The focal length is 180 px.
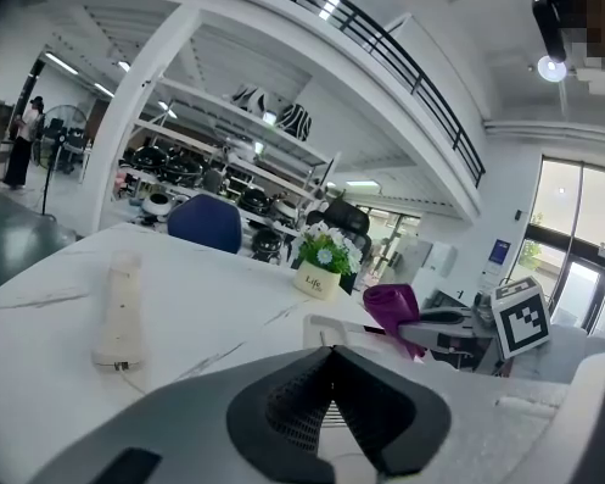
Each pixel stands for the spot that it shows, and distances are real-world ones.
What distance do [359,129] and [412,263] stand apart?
9.322 feet

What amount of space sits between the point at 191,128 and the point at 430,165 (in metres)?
6.548

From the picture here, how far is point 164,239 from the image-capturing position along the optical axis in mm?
448

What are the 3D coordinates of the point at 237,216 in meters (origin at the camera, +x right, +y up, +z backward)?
(-0.392, 0.155, -1.109)

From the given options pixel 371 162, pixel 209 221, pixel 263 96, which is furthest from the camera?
pixel 371 162

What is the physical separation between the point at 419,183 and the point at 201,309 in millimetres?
4048

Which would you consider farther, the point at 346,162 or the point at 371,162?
the point at 346,162

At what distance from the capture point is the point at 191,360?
0.170 meters

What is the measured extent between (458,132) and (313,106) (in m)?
2.512

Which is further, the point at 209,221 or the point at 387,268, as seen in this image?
the point at 387,268

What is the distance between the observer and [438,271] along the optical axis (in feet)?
9.574

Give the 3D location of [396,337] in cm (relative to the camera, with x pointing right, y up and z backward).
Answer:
(13.4, -14.0, -22.7)

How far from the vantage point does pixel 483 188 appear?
2692mm

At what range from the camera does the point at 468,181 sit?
2.297 m

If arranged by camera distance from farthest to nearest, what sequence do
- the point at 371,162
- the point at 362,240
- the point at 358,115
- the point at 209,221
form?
the point at 371,162, the point at 358,115, the point at 362,240, the point at 209,221

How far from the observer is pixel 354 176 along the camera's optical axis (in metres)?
4.272

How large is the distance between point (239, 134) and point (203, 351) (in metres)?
1.934

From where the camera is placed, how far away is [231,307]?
299mm

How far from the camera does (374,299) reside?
0.803ft

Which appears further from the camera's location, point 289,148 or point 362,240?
point 289,148

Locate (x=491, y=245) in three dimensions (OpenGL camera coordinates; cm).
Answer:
(344.7, -1.7, -235.5)

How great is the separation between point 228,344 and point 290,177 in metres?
6.552

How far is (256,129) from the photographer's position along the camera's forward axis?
5.841 ft
